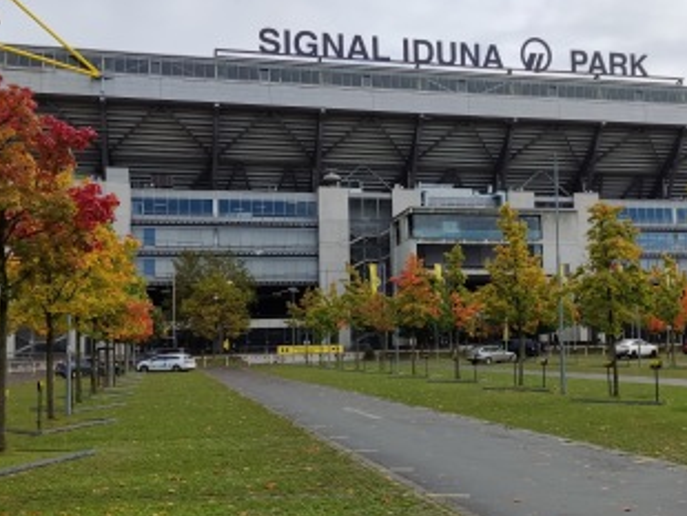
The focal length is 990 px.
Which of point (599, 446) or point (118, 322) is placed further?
point (118, 322)

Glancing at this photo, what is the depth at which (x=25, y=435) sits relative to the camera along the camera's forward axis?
2057cm

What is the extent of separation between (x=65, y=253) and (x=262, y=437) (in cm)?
511

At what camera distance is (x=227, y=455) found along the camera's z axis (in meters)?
16.4

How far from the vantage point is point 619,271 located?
2901 cm

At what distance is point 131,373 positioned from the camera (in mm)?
69495

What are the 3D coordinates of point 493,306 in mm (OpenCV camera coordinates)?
(5779, 1886, 37798)

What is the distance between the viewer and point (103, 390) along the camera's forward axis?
41653 mm

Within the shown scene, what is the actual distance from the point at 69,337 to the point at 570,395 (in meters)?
14.6

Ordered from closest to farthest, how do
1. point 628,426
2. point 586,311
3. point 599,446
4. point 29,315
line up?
point 599,446
point 628,426
point 29,315
point 586,311

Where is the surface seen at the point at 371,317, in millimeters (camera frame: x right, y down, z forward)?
(1827, 3827, 63311)

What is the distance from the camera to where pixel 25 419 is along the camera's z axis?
83.6ft

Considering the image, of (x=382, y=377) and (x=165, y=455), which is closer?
(x=165, y=455)

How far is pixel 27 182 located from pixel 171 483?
636 centimetres

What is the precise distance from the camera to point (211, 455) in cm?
1650

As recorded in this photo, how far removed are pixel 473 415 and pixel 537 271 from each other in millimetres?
14503

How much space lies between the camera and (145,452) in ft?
56.0

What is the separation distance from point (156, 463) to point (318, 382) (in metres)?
31.8

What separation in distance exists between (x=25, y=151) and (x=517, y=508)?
10891 mm

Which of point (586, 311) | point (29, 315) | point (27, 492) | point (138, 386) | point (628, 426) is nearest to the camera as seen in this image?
point (27, 492)

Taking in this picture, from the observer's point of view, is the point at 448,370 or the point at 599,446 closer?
the point at 599,446

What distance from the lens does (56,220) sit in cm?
1720

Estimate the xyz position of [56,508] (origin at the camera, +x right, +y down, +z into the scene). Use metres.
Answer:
(-3.14, 2.77, 11.32)
